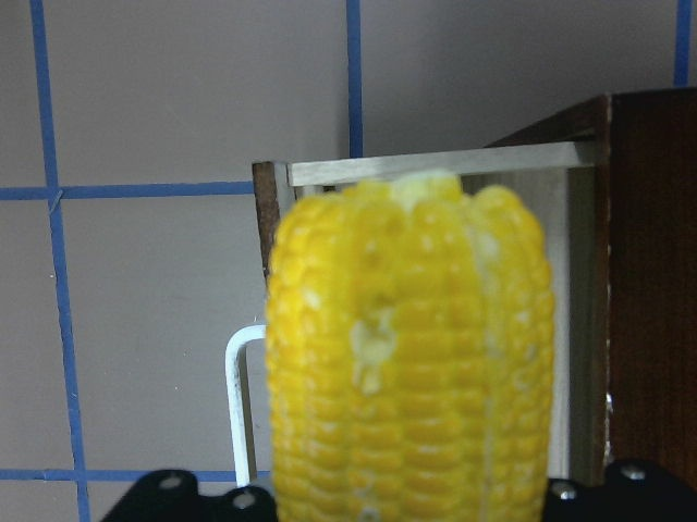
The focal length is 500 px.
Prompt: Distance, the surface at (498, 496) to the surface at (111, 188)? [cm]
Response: 38.7 cm

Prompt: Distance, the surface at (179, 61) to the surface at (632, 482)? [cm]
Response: 39.1 cm

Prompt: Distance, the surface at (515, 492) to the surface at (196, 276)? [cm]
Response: 34.7 cm

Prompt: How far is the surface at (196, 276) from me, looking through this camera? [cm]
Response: 40.4 cm

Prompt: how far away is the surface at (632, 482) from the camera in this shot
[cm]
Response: 10.4 cm

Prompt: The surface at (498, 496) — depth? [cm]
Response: 9.4 cm

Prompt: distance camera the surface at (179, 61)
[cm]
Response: 38.3 cm

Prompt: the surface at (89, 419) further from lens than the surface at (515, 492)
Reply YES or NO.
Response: YES

